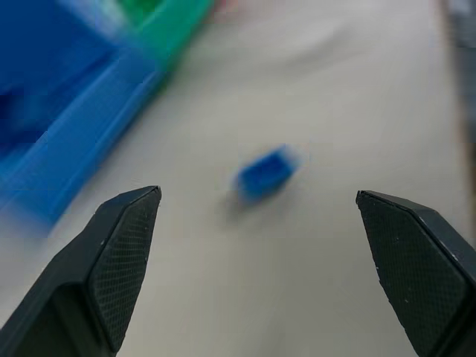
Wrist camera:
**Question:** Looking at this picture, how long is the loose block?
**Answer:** around 0.039 m

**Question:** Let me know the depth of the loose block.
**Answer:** around 0.164 m

